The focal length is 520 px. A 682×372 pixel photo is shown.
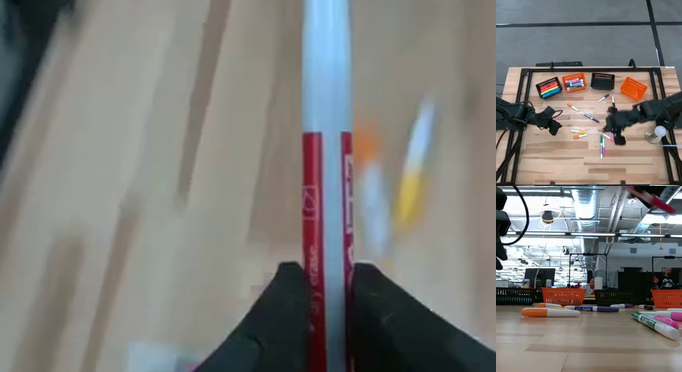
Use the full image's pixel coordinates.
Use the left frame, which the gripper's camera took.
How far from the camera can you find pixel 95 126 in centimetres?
38.7

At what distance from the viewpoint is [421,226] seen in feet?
1.02

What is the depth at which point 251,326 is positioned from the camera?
76mm

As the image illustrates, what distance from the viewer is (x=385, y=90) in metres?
0.36

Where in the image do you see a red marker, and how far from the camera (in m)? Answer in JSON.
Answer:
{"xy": [323, 189], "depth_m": 0.097}

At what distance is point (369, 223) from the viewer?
31.4 cm

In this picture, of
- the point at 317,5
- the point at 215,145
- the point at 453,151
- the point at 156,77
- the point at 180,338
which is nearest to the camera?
the point at 317,5

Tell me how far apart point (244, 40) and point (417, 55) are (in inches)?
5.12

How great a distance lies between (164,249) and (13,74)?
0.20 m

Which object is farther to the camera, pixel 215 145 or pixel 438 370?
pixel 215 145

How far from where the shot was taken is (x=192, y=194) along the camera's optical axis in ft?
1.14

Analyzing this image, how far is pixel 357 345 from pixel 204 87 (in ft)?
1.04

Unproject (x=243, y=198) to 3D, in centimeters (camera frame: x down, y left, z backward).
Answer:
(0.8, 0.3, -34.0)

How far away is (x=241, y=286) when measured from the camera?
0.31 m

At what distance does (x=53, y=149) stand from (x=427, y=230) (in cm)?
26.5

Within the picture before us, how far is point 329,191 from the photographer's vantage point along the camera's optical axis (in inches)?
3.81

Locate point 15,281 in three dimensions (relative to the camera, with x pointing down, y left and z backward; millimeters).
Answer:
(61, 148, -339)

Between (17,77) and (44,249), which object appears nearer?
(44,249)
